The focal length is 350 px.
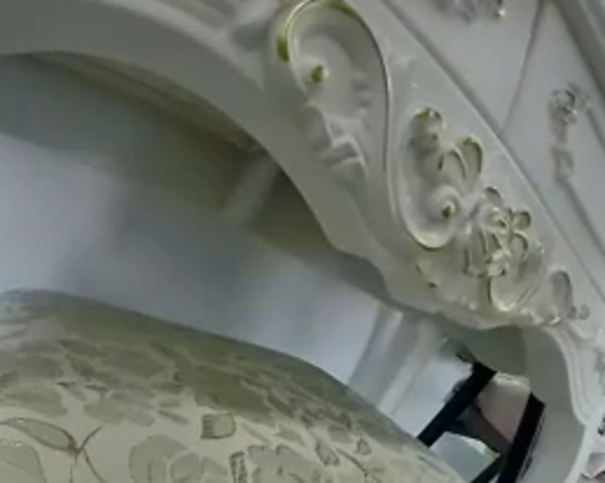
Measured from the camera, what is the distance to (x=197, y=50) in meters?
0.097

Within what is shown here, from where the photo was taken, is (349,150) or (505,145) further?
(505,145)

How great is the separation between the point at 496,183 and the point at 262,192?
41.2 centimetres

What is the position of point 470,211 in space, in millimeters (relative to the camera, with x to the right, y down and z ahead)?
(73, -16, 158)

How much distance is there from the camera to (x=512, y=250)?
0.182 m

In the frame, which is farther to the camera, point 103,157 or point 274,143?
point 103,157

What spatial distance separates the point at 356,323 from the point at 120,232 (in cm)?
47.9

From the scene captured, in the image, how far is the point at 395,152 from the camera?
13.3 centimetres

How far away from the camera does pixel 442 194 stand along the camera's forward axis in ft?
0.489

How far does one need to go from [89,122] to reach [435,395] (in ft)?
2.682

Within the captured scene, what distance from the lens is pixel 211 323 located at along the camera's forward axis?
0.553 meters

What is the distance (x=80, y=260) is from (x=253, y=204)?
0.264 metres

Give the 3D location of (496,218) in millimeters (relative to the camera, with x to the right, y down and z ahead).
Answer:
(91, -15, 168)

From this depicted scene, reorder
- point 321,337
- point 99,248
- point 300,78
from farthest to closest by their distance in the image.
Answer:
1. point 321,337
2. point 99,248
3. point 300,78

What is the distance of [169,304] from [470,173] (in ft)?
1.523

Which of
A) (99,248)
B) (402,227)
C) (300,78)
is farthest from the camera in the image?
(99,248)

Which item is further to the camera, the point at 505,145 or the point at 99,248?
the point at 99,248

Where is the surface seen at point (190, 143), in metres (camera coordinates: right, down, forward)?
(-0.147, -0.140, 0.488)

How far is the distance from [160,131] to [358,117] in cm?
41.1

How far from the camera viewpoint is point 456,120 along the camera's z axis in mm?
152

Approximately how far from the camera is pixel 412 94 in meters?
0.135

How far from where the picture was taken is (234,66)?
0.101 metres

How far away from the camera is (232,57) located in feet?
0.326
